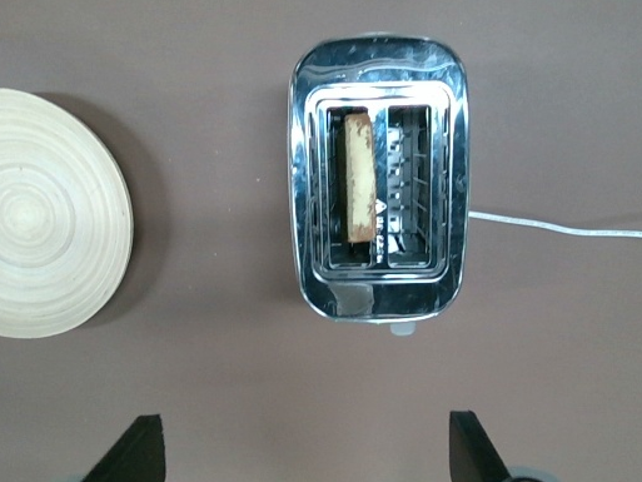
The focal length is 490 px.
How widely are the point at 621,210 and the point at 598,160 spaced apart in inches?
2.75

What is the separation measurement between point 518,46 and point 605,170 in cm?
18.3

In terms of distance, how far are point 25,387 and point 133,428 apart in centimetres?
65.4

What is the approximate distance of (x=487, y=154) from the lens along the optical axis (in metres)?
0.578

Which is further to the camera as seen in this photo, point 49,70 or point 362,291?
point 49,70

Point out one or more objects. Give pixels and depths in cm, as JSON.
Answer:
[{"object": "toaster", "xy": [378, 177], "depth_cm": 41.4}]

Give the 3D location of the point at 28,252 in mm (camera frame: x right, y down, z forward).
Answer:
(-369, 14, 622)

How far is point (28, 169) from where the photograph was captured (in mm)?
600

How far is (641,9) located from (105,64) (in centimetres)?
62.9

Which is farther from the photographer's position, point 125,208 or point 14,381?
point 14,381

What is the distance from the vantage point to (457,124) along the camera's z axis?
0.403 meters

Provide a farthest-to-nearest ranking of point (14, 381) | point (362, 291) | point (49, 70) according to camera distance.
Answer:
point (14, 381) → point (49, 70) → point (362, 291)

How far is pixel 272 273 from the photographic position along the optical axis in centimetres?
62.3

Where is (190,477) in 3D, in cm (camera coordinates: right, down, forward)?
(-18.3, 33.5, 68.5)

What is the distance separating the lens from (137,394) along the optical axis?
666 mm

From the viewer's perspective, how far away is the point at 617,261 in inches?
23.34

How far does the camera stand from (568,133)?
1.863 feet

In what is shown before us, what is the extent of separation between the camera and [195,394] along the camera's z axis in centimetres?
66.1
